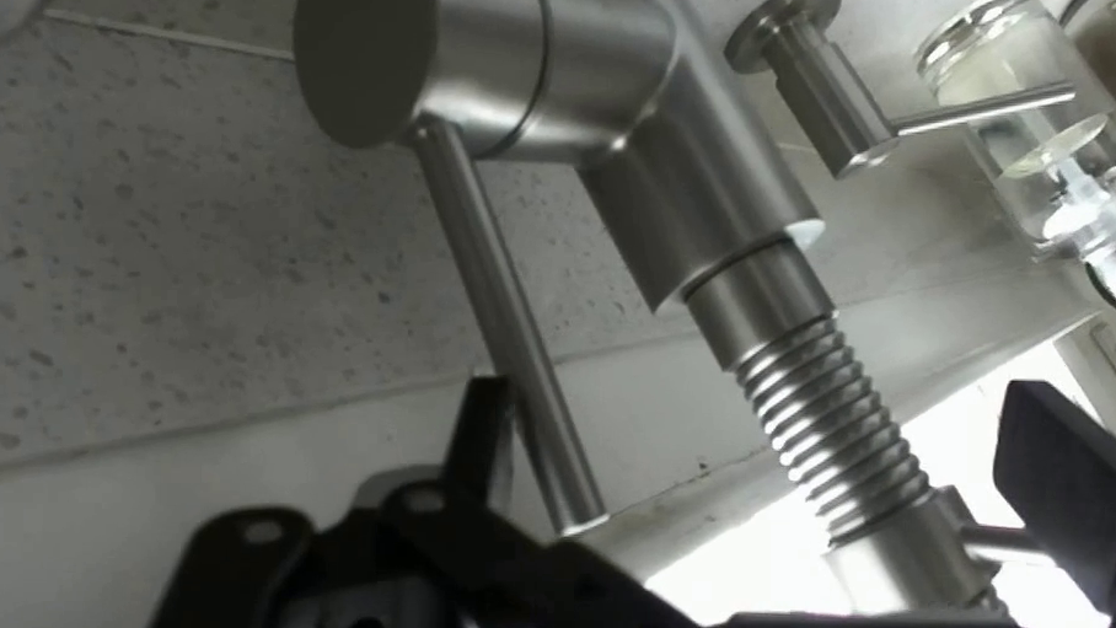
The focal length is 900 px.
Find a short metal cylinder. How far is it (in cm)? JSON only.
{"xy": [418, 5], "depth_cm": 16.3}
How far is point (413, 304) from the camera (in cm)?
23.8
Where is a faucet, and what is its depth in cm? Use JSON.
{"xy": [500, 36], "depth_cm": 17.3}
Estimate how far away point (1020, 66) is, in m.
0.460
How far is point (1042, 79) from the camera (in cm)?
45.6
